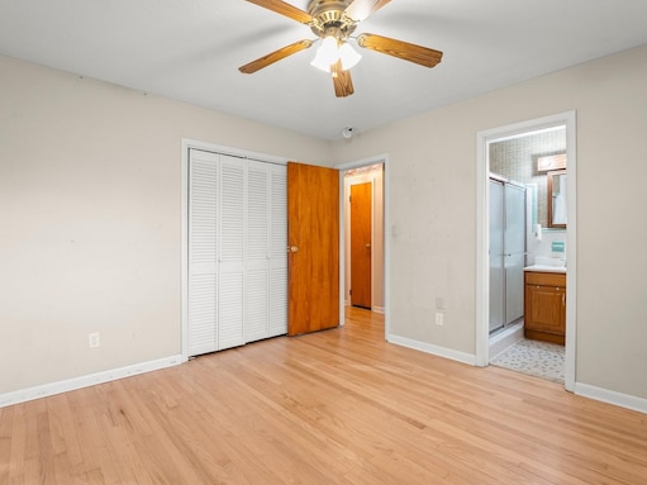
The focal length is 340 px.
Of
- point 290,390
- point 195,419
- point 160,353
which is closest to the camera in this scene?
point 195,419

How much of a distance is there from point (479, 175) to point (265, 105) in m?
2.15

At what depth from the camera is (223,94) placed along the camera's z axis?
9.99 feet

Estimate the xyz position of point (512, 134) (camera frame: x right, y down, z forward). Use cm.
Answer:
(165, -94, 292)

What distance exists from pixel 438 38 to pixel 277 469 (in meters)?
2.71

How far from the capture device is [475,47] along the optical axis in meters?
2.27

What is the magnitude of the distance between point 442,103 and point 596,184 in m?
1.49

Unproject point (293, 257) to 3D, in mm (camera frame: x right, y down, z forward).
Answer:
(-362, 180, 4053)

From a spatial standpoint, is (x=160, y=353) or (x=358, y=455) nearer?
(x=358, y=455)

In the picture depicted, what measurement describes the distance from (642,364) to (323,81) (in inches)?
122

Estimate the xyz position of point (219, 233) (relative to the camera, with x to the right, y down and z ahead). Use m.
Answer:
(-1.08, -0.09, 3.52)

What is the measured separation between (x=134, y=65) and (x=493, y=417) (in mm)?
3559

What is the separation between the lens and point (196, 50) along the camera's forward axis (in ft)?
7.62

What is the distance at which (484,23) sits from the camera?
2.00 metres

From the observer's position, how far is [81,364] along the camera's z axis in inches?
107

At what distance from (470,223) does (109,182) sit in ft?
10.5

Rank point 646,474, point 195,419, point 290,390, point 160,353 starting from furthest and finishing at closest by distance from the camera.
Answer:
point 160,353 > point 290,390 > point 195,419 > point 646,474

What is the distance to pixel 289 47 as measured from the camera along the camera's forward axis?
1919mm

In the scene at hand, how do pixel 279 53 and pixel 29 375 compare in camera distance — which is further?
pixel 29 375

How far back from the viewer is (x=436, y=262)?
3.44 m

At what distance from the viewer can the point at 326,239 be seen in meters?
4.36

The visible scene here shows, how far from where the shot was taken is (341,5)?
1786mm

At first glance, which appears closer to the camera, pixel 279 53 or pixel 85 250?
pixel 279 53
